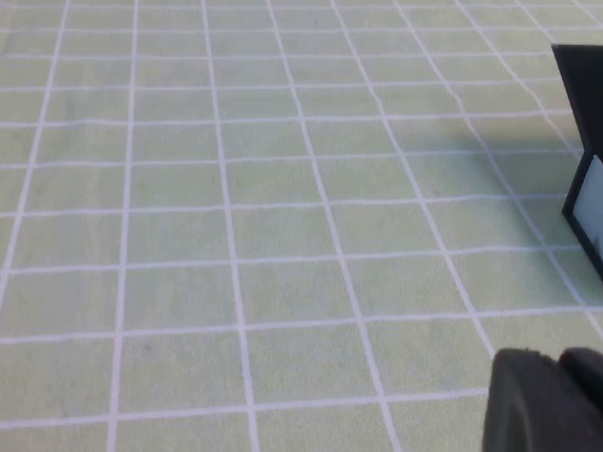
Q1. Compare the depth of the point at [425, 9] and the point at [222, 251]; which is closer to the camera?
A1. The point at [222, 251]

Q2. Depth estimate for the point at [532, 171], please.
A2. 0.393 m

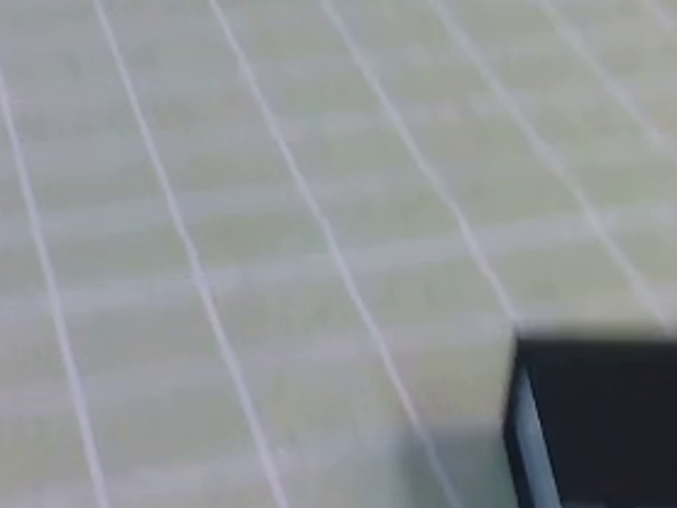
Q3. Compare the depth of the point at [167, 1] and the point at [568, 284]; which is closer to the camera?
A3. The point at [568, 284]

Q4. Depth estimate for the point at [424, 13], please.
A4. 0.632 m

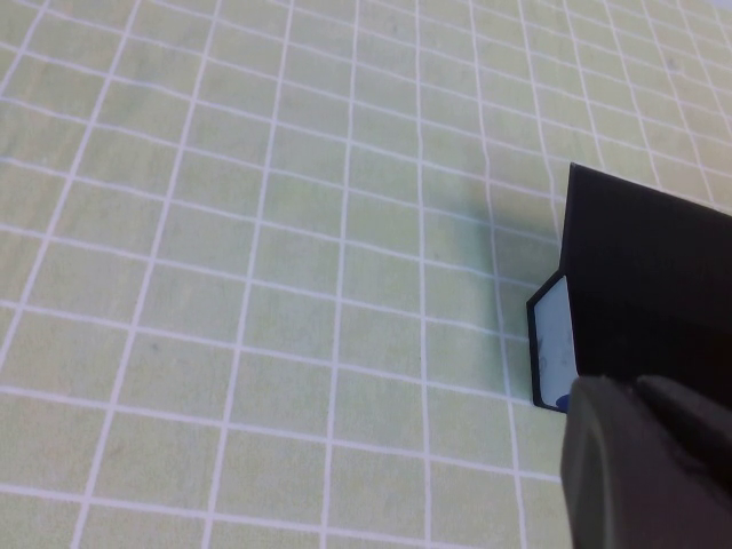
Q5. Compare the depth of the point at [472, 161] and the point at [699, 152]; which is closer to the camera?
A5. The point at [472, 161]

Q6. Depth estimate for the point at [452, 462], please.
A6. 0.334 m

